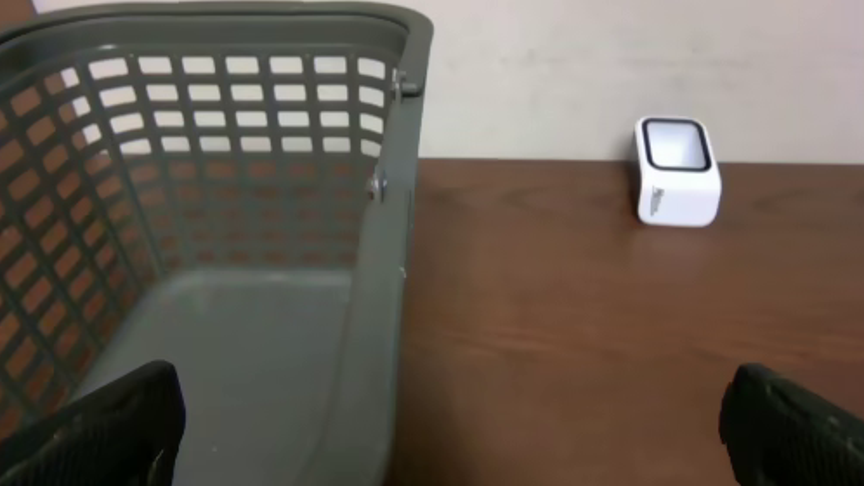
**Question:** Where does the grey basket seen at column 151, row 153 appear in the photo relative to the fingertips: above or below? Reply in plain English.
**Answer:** In the photo, the grey basket seen at column 151, row 153 is above the fingertips.

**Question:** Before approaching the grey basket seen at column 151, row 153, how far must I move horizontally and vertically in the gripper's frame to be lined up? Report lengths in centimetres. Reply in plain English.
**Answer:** To line the gripper up with the grey basket seen at column 151, row 153 in its own frame, it should move 24.0 cm left and 9.8 cm down.

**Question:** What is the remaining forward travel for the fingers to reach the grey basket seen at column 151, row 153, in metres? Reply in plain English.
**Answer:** The fingertips would draw even with the grey basket seen at column 151, row 153 after a forward move of 0.353 m.

